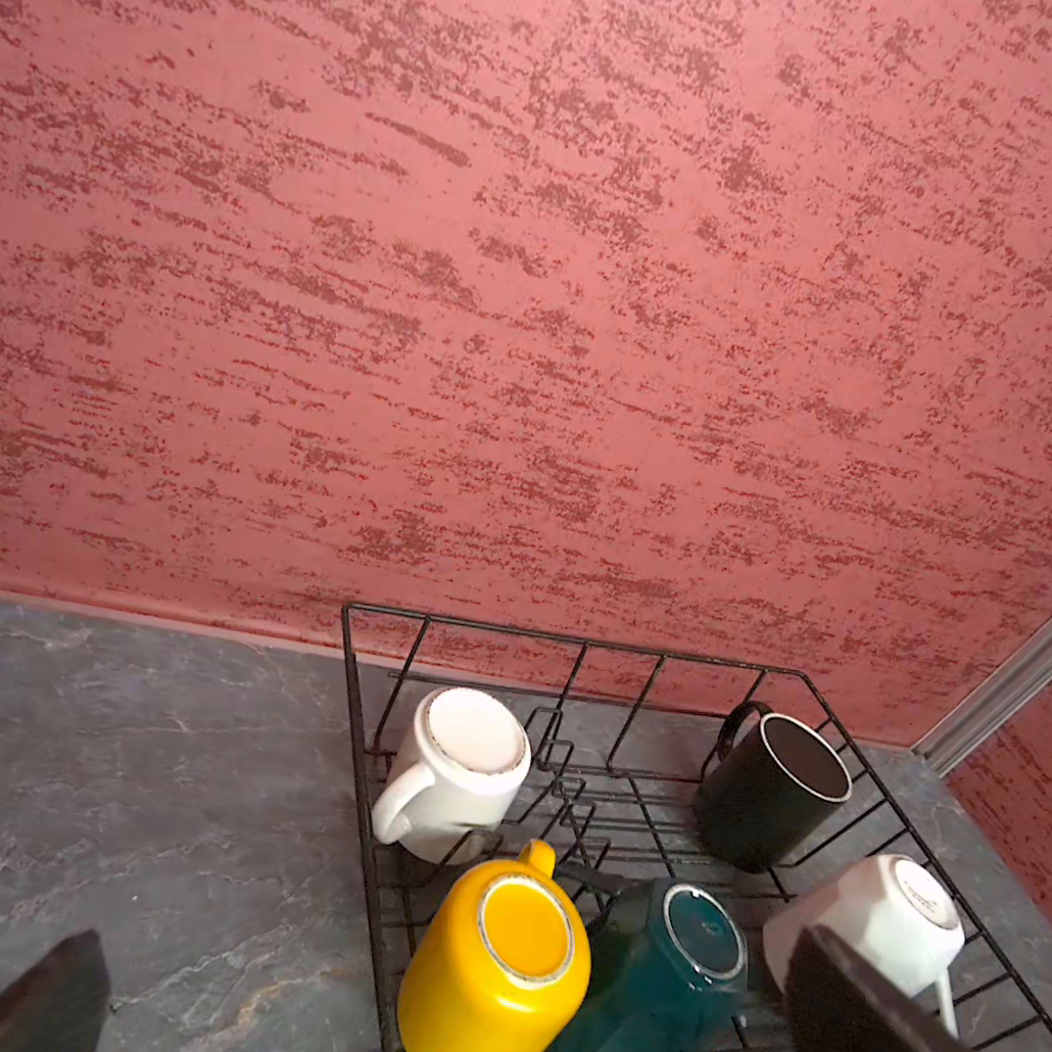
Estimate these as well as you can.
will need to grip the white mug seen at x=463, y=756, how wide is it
3.1 inches
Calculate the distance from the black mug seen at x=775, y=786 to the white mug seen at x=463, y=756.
10.3 inches
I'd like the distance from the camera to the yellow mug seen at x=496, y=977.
12.8 inches
